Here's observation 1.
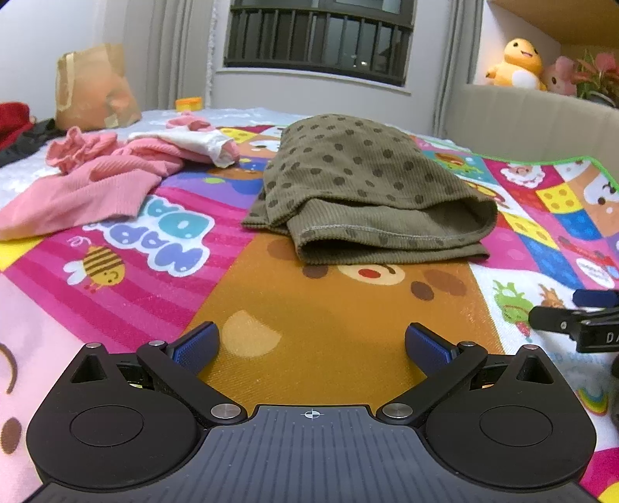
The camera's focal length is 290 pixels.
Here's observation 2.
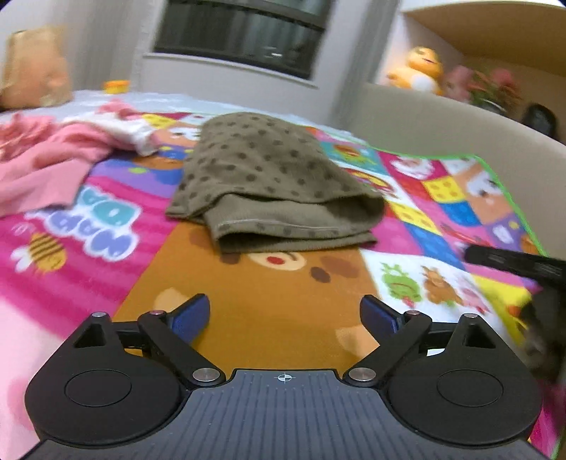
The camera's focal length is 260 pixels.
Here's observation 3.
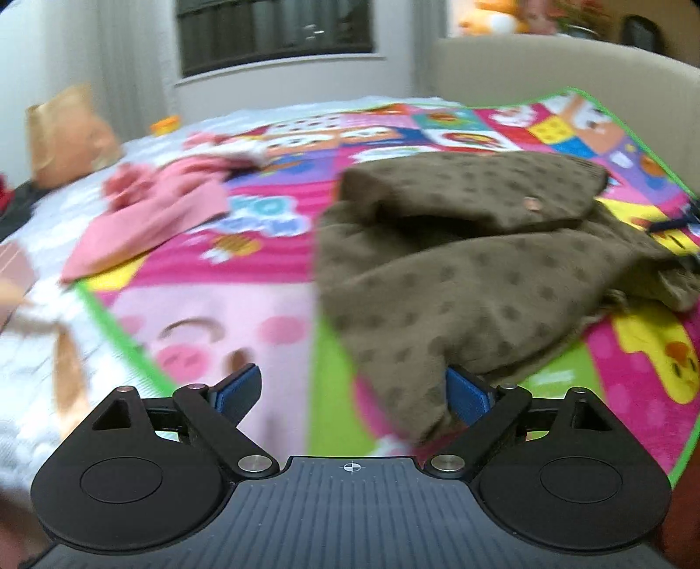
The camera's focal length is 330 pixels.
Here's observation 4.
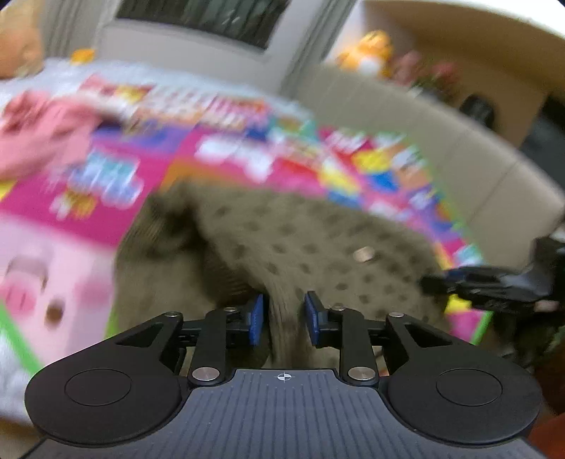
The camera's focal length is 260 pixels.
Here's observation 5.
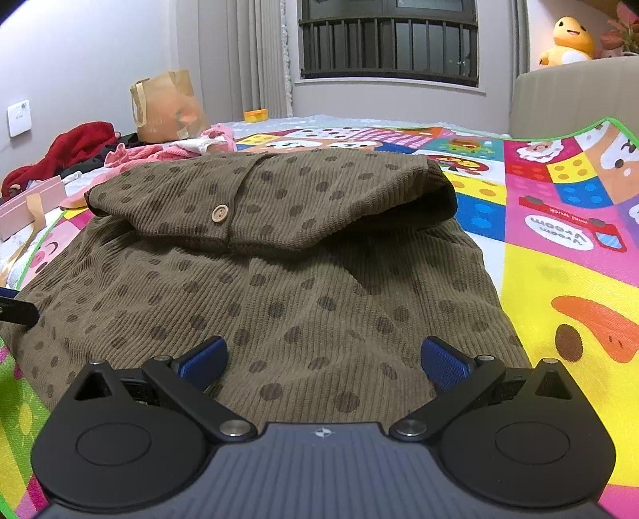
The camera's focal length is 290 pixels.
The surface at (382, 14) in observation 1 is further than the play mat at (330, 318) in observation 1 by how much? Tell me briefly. It's 144.3 centimeters farther away.
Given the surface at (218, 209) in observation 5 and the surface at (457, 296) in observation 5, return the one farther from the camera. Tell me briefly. The surface at (218, 209) in observation 5, I'd say.
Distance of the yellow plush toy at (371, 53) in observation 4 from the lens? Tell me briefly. Looks like 120.2 centimeters.
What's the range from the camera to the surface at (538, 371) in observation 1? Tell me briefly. Depth: 6.8 centimeters.
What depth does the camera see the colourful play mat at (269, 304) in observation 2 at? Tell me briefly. I'd say 18.1 centimeters.
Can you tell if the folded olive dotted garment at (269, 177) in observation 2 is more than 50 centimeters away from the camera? No.
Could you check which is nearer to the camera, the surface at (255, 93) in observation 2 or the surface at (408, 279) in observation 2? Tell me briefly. The surface at (408, 279) in observation 2 is the nearer one.
